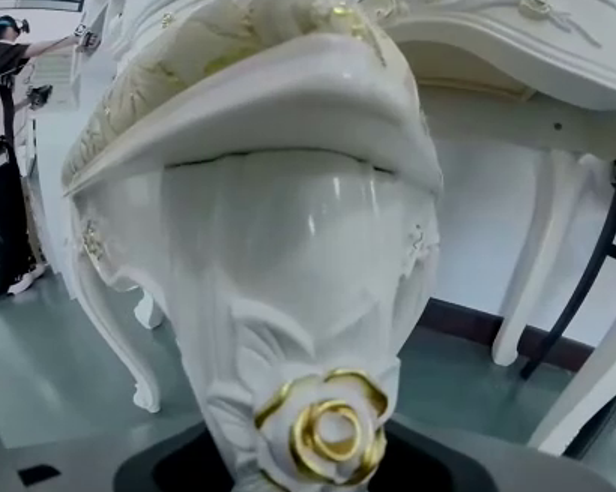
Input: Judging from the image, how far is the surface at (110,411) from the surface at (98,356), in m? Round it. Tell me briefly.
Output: Best guess: 0.22 metres.
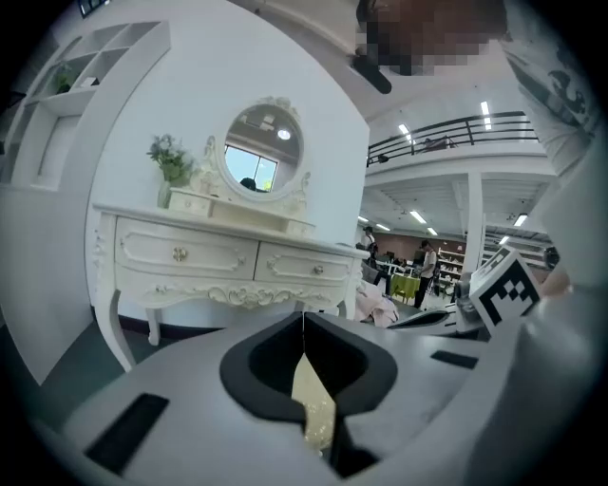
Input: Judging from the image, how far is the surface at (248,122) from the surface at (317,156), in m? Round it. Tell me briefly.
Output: Best guess: 0.49 metres.
